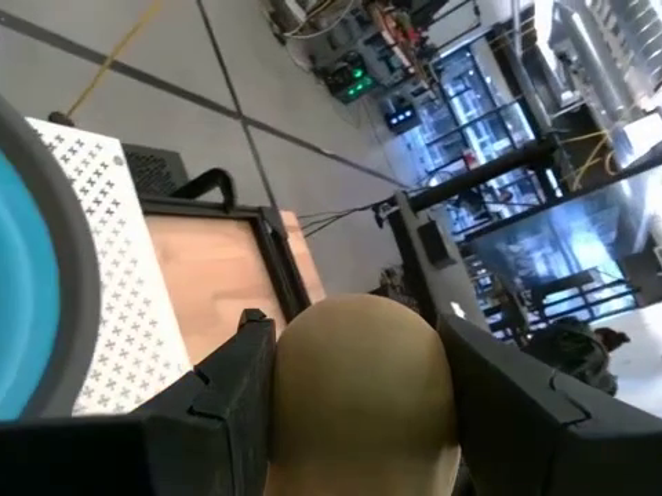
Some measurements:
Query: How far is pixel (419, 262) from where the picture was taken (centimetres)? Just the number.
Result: 114.1
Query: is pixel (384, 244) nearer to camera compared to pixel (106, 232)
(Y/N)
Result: N.
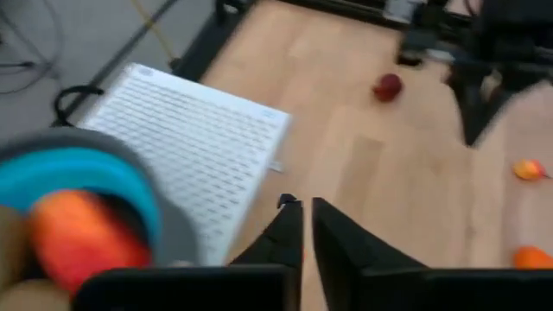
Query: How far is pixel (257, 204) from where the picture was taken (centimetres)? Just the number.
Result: 41.4
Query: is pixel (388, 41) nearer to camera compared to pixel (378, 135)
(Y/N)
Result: N.
